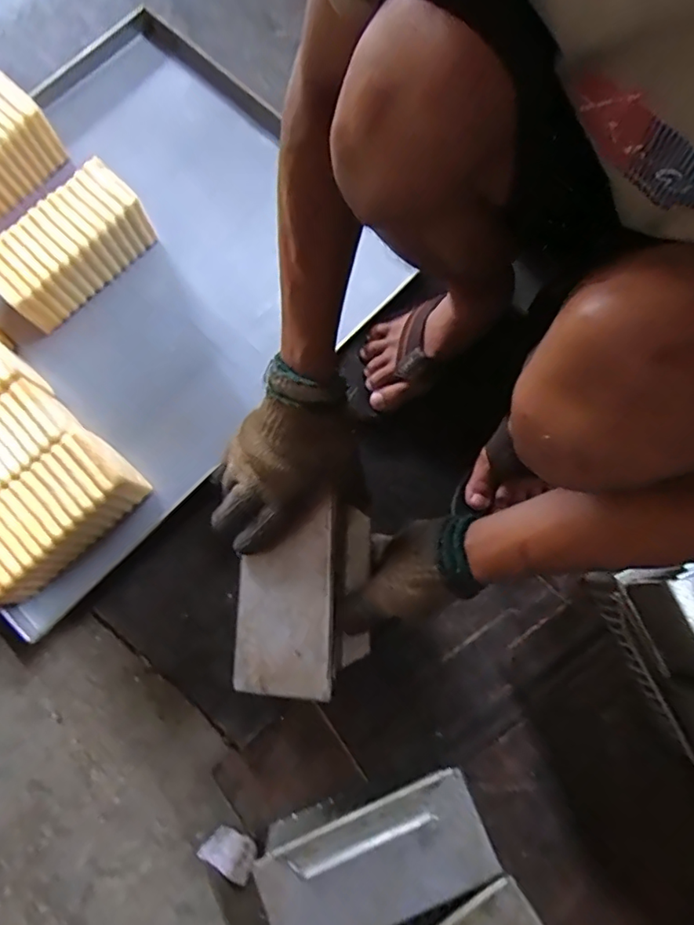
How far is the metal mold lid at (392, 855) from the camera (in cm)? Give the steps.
Endpoints: (260, 898), (484, 827)
True size ≈ 20.8 cm
Size in pixels = √((484 - 260)² + (898 - 827)²) = 235 px
Focal length ≈ 530 px
Depth = focal length × true size / size in pixels = 530 × 20.8 / 235 = 46.9 cm
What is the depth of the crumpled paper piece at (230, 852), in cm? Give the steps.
Endpoints: (202, 843), (250, 879)
True size ≈ 6.2 cm
Size in pixels = √((250 - 202)² + (879 - 843)²) = 60 px
Depth = focal length × true size / size in pixels = 530 × 6.2 / 60 = 54.8 cm
